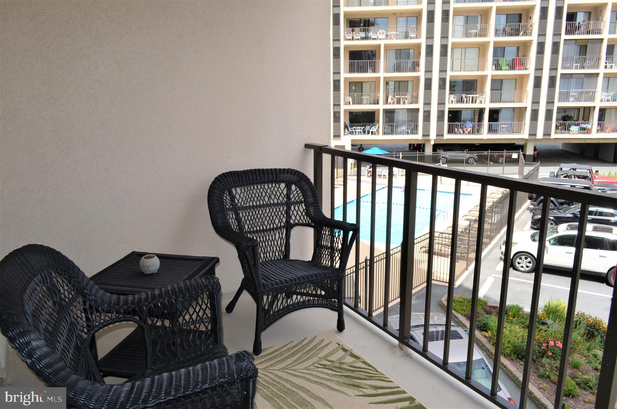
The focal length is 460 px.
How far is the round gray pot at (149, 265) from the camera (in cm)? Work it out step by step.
Endpoints: (139, 264), (159, 264)
Actual span ≈ 10.0 cm
Span in pixels = 159 - 139 = 20 px
Distance = focal length × actual span / span in pixels = 460 × 10.0 / 20 = 230.0 cm
